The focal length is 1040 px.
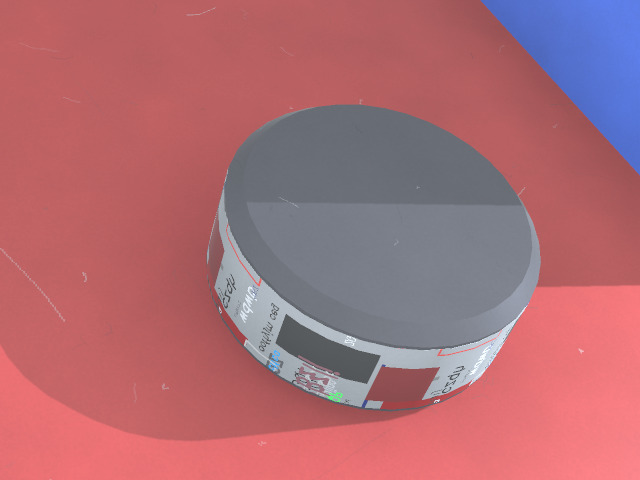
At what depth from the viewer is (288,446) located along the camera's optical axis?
253 mm

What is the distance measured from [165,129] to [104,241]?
5.1cm

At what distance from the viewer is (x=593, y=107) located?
37.5 centimetres

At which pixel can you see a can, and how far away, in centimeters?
(369, 256), 25.3 centimeters

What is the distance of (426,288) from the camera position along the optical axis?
9.87 inches

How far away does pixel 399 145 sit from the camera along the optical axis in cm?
28.5

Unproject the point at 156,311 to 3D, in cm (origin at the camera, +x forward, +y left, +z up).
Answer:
(27.0, 4.2, -1.9)

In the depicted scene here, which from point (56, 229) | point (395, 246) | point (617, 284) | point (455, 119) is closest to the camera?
point (395, 246)

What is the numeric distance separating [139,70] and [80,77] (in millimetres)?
19

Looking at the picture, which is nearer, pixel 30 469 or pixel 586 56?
pixel 30 469

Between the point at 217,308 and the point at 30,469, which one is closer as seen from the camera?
the point at 30,469

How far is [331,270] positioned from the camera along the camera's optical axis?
24.7 cm

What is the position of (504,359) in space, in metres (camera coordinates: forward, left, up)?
(0.289, -0.051, -0.033)

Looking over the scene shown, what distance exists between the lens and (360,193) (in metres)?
0.268

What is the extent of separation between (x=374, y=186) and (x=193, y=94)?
8.8 centimetres

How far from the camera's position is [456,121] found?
0.357 metres

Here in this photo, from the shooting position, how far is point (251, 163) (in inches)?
10.44

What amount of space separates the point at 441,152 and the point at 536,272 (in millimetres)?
44
